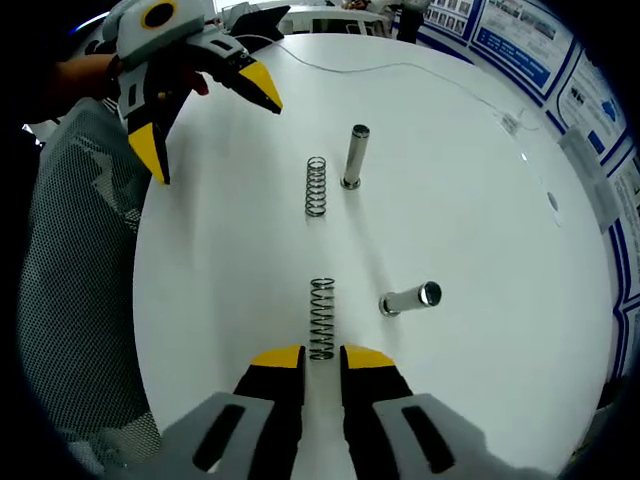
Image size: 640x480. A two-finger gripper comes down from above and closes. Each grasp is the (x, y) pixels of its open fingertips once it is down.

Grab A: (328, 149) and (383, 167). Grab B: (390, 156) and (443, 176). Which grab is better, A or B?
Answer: A

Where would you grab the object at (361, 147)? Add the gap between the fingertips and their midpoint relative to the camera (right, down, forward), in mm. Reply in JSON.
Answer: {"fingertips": [[329, 156], [379, 164]], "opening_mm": 37, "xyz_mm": [23, -64, 146]}

